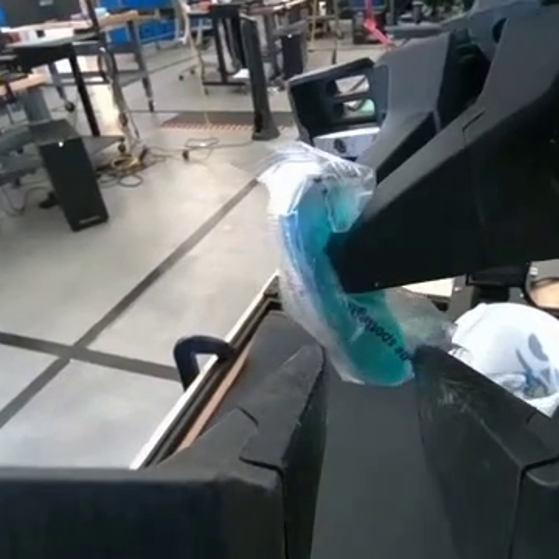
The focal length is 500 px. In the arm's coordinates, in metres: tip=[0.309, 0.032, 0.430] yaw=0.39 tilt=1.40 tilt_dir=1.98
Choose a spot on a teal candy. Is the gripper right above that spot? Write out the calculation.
Teal candy: pixel (356, 315)
Going straight down, the gripper lands at: (377, 371)
Error right in the image ≈ -0.004 m
Error up in the image ≈ 0.004 m
Image right, in the arm's axes = (cos(yaw), sin(yaw)) = (cos(0.39), sin(0.39)) = (0.925, 0.380)
Image up, in the arm's axes = (-sin(yaw), cos(yaw)) = (-0.380, 0.925)
Move = error right · image right + error up · image up = -0.004 · (0.925, 0.380) + 0.004 · (-0.380, 0.925) = (-0.005, 0.002) m
New position = tip + move = (0.309, 0.032) + (-0.005, 0.002) = (0.304, 0.034) m
Distance to move = √((-0.005)² + 0.002²) = 0.005 m
Lined up (within 0.02 m)? 0.005 < 0.02, so yes
